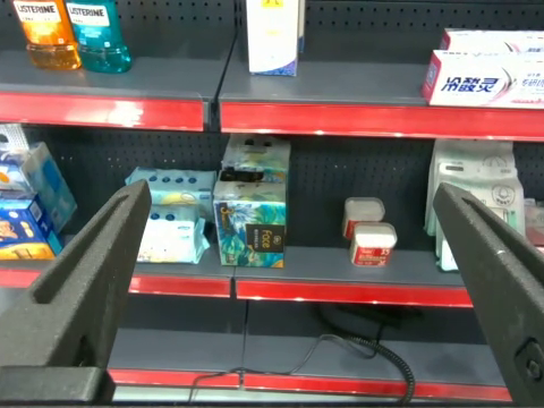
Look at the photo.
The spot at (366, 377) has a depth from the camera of 0.979 metres.
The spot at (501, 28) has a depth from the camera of 0.701 metres.
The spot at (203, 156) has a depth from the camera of 0.905 metres.
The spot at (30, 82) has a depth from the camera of 0.507 metres.
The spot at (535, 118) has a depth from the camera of 0.493 metres.
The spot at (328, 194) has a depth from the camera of 0.959 metres.
